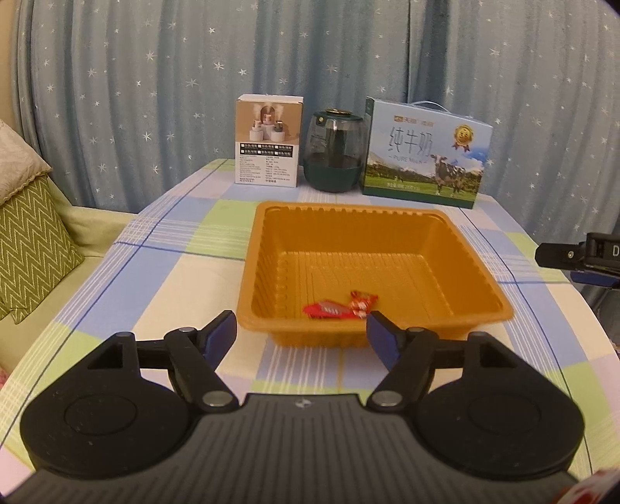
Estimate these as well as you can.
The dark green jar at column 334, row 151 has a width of 4.7 inches.
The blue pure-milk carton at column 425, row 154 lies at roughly 21.1 inches from the camera.
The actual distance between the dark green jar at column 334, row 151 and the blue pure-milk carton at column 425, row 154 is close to 7.5 inches.
